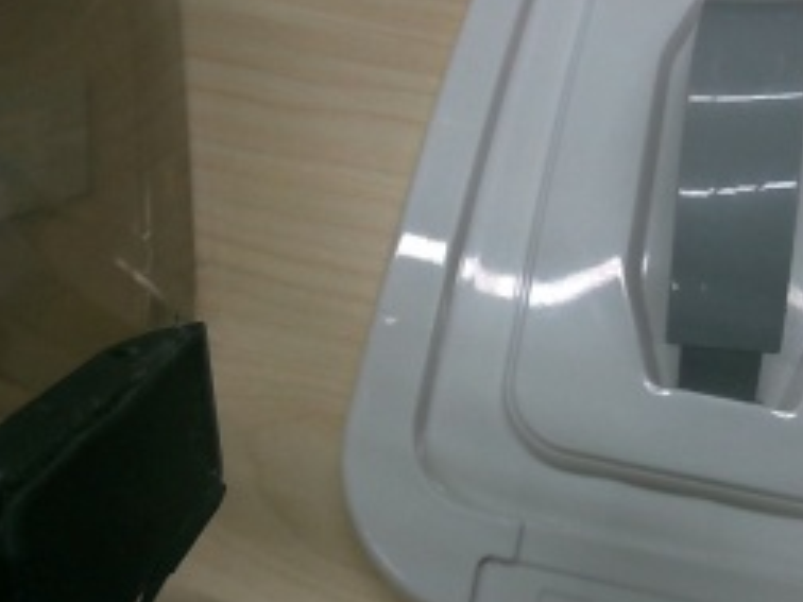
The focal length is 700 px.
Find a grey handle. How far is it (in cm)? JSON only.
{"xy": [747, 259], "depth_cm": 14.5}
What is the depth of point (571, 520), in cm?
16.0
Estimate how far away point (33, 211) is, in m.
0.207
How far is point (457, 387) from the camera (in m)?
0.172
